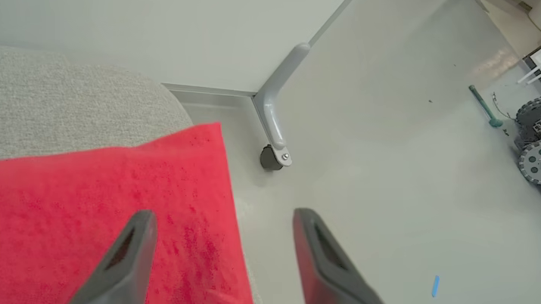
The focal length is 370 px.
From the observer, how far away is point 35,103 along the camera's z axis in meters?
0.261

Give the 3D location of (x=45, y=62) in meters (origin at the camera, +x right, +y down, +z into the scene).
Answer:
(-0.186, -0.076, 0.291)

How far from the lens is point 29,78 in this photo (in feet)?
0.887

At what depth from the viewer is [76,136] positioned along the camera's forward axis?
0.865 feet

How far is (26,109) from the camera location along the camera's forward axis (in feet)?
0.826

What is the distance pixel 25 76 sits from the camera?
0.884 feet

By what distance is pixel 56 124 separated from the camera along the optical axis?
0.259 metres

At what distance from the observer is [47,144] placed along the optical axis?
0.244 m

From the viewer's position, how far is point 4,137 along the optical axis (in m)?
0.227

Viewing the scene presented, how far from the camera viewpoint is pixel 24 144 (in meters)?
0.232
